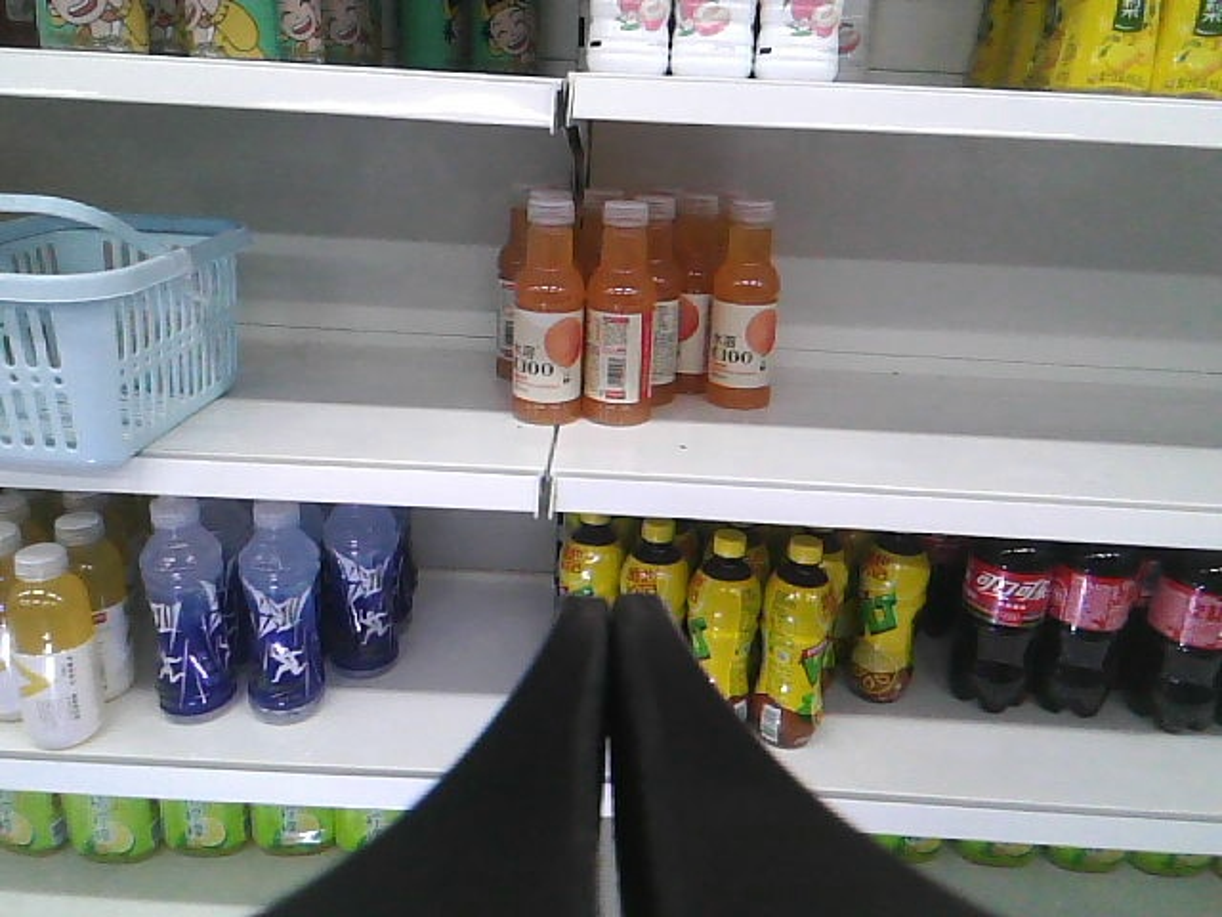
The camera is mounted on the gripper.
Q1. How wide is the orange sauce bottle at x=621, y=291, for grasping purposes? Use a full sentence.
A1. The real-world width of the orange sauce bottle at x=621, y=291 is close to 5.5 cm.

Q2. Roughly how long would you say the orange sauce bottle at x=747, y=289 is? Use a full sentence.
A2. The object referred to as the orange sauce bottle at x=747, y=289 is roughly 19.1 cm long.

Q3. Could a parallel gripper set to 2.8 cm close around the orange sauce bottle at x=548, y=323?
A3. no

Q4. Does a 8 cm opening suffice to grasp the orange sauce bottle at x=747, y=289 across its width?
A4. yes

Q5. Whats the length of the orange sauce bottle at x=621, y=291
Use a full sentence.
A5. The overall length of the orange sauce bottle at x=621, y=291 works out to 19.4 cm.

